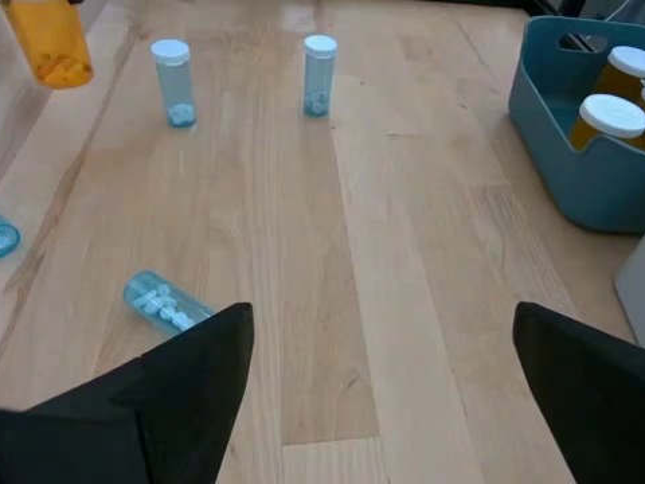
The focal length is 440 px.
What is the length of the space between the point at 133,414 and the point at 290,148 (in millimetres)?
310

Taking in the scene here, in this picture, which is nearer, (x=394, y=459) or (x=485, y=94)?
(x=394, y=459)

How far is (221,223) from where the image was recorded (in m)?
0.29

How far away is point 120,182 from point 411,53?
34.0 cm

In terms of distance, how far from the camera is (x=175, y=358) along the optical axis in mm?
75

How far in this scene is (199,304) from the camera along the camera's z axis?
23.4cm

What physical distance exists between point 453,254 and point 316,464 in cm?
16.0

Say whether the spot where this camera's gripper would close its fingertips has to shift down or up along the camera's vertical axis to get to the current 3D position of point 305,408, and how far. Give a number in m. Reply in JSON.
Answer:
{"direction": "down", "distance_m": 0.064}

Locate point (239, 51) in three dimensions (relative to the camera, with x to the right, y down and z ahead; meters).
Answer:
(-0.084, -0.195, 0.450)

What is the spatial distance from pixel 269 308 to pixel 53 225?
15.1cm

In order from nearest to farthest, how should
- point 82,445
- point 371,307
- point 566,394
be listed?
point 82,445 < point 566,394 < point 371,307

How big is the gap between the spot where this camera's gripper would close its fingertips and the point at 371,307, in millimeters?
154

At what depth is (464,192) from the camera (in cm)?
33.5

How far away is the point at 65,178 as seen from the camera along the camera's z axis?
31.1cm

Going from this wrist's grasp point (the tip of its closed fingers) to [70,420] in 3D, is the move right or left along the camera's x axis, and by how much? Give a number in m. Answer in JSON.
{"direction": "left", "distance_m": 0.042}

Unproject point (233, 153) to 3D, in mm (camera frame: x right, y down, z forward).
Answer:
(-69, -69, 343)

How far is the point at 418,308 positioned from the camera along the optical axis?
0.26 metres

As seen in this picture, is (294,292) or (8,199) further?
(8,199)

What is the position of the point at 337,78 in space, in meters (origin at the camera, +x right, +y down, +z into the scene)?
(0.016, -0.162, 0.432)

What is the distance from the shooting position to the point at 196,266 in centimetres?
27.0

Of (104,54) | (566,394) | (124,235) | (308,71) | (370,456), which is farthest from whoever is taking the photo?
(104,54)

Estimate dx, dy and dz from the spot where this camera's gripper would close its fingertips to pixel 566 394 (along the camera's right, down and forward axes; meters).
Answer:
(0.033, 0.011, -0.025)

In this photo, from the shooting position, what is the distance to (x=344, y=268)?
278 mm

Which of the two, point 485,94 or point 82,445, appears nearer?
point 82,445

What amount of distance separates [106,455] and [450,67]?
1.626 feet

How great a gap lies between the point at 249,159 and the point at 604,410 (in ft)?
0.99

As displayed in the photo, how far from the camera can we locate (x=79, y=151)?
0.33 metres
